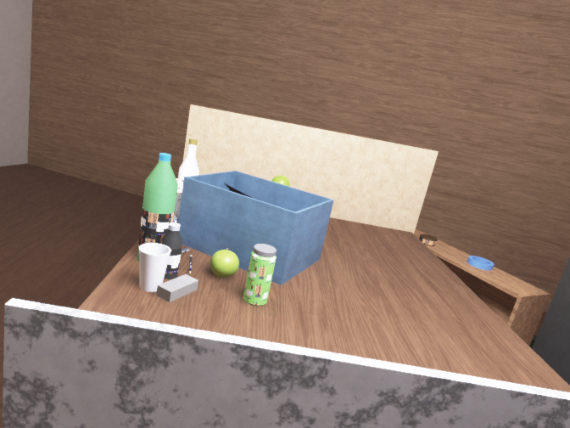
Estimate the true distance between the jar seen at (259, 274) and the bottle seen at (175, 247). (in cm) Number only. 23.9
Quick one: depth of the block seen at (176, 288) (cm)? Number only. 102.3
Tell me the distance between the camera and the jar seen at (259, 274). (in cm) Number only. 105.2
Calculate the distance from pixel (254, 167) to the block seen at (176, 288). (in cm) Number only. 106.4
Which is farther from the spot the photo was taken from, pixel (216, 175) or the bottle seen at (175, 247)? pixel (216, 175)
distance from camera to the cup seen at (153, 265) (cm)? Number only. 101.0
Find which of pixel (254, 167) and pixel (158, 277) lies farther from the camera. pixel (254, 167)
